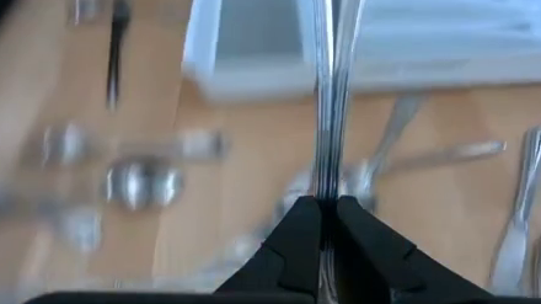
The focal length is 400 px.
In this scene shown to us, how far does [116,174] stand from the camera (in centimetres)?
33.3

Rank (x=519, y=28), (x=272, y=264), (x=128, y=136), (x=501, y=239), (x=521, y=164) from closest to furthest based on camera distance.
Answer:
(x=272, y=264)
(x=501, y=239)
(x=521, y=164)
(x=128, y=136)
(x=519, y=28)

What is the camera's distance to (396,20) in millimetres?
411

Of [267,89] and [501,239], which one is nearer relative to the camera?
[501,239]

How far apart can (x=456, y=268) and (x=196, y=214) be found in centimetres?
19.1

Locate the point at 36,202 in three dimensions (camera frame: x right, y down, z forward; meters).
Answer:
(-0.189, 0.041, 0.323)

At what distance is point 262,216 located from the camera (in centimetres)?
30.4

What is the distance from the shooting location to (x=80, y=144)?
1.142 feet

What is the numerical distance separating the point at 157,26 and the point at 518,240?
427 mm

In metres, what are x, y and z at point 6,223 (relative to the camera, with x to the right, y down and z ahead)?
(-0.207, 0.056, 0.315)

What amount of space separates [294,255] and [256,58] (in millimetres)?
369

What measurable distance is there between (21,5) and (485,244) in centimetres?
60.1

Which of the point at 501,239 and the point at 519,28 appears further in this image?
the point at 519,28

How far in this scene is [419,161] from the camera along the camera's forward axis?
32.6 cm

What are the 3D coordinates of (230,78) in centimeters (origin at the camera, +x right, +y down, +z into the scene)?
(-3.6, -6.6, 36.0)

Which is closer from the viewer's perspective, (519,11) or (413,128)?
(413,128)

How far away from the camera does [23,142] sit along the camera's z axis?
36.9cm

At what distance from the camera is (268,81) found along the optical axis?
0.365 meters

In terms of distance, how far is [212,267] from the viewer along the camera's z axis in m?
0.279

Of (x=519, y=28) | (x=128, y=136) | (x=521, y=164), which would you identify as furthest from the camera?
(x=519, y=28)

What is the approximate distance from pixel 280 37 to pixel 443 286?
16.12 inches

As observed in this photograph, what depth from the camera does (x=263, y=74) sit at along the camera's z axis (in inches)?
14.01

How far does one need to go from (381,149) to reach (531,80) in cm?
17.2
